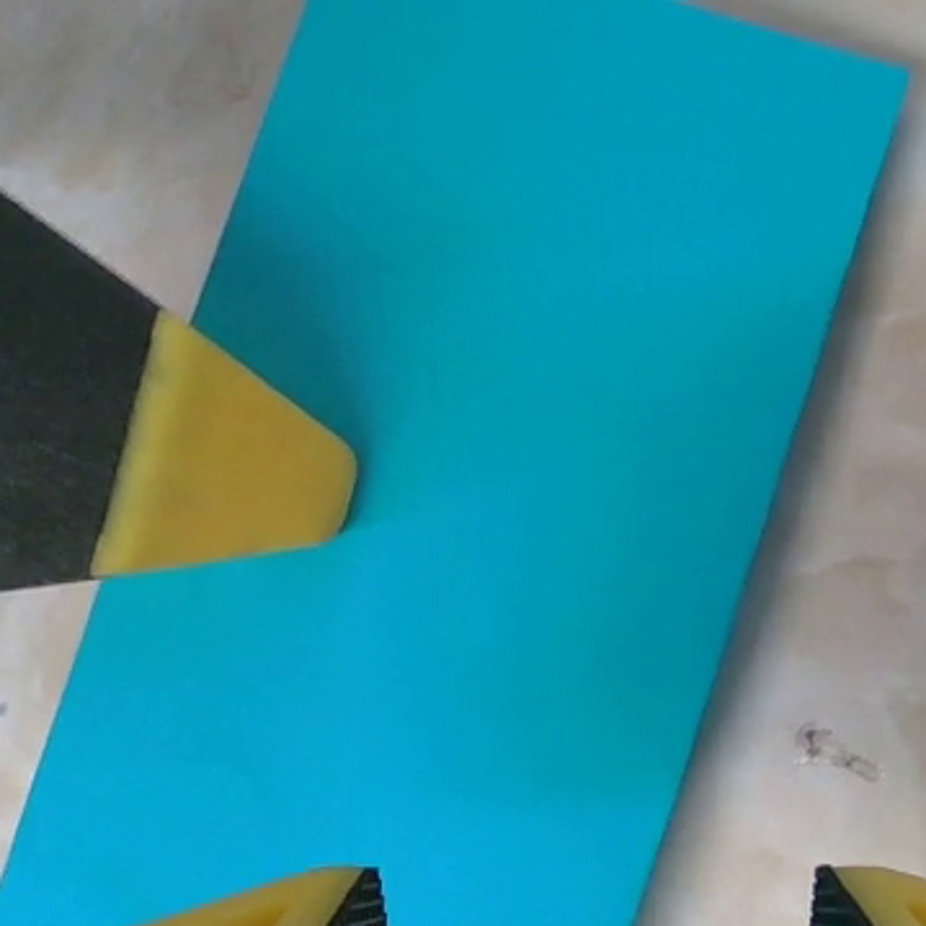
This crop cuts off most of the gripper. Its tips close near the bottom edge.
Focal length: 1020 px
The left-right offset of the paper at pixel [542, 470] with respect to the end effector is 8 mm to the left.
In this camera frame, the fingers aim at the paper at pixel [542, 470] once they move up.
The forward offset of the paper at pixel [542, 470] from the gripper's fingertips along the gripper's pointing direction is 81 mm.
